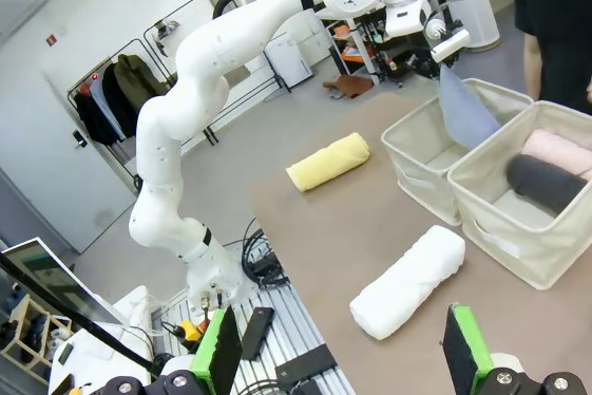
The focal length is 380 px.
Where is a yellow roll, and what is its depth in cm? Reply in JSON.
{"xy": [348, 152], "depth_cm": 96.9}
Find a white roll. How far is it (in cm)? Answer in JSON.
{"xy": [386, 303], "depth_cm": 59.3}
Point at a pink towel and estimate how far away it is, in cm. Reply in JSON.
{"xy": [548, 147], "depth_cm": 65.7}
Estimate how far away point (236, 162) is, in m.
3.366
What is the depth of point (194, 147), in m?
4.151
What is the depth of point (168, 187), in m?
0.846
